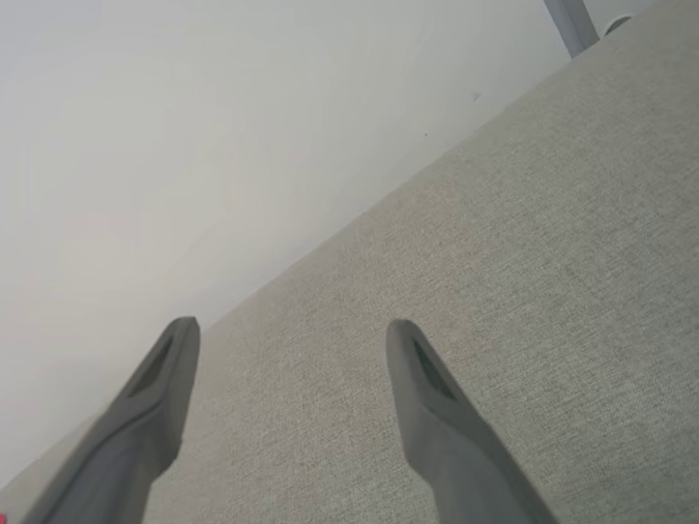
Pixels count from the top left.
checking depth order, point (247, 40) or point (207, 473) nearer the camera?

Point (207, 473) is closer to the camera.

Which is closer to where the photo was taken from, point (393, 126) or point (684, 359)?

Point (684, 359) is closer.

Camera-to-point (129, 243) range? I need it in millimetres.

Approximately 575 mm.

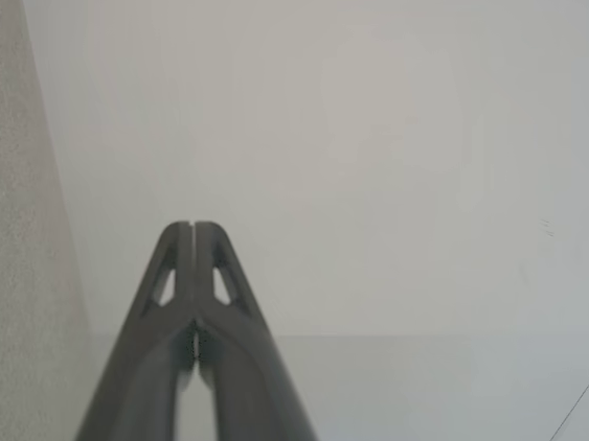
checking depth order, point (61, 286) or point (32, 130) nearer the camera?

Point (32, 130) is closer to the camera.

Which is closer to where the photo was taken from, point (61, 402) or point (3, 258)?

Point (3, 258) is closer.

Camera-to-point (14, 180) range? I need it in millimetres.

Approximately 308 mm.

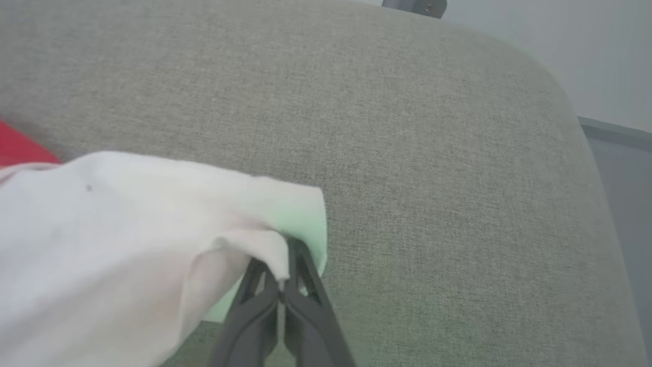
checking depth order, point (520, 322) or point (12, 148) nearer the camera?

Point (12, 148) is closer to the camera.

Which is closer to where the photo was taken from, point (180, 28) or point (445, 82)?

Point (180, 28) is closer.

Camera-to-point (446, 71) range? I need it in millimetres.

Approximately 280 mm.

